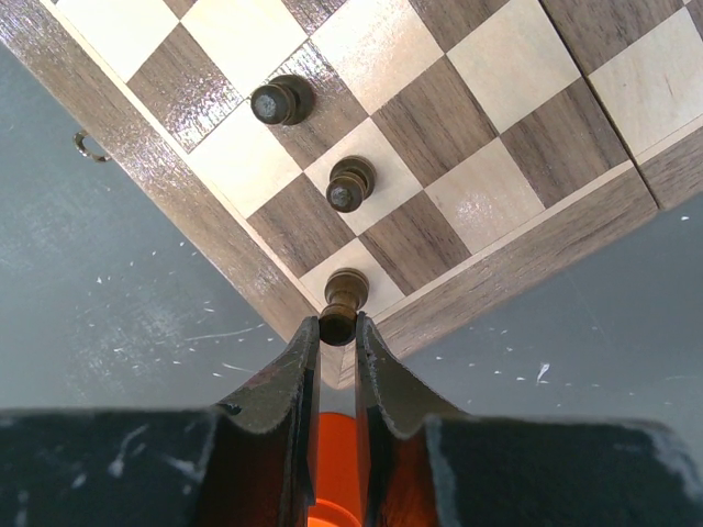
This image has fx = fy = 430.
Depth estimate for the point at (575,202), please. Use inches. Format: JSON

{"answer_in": 5.7}

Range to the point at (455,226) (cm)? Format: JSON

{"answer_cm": 15.3}

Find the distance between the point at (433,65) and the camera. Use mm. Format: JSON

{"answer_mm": 133}

